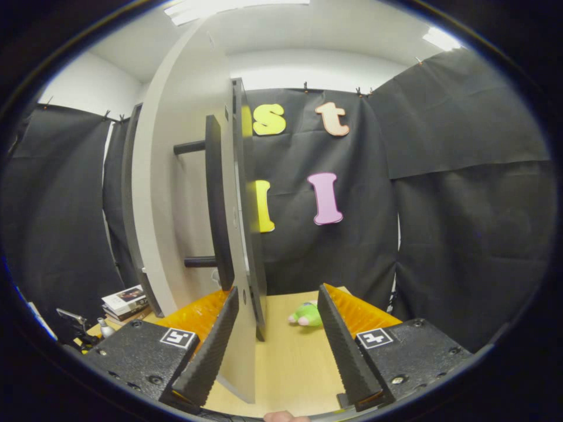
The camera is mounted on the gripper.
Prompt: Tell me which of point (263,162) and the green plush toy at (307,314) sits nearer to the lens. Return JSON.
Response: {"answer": "green plush toy at (307,314)"}

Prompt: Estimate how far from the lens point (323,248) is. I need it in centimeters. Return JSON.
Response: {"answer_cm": 99.1}

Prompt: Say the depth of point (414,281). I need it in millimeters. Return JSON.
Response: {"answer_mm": 821}

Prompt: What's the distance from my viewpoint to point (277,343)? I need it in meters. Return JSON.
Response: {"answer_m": 0.501}

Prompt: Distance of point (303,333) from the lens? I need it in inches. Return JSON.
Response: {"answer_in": 21.3}

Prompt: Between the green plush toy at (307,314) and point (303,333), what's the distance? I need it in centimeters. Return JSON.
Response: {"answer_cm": 9.8}

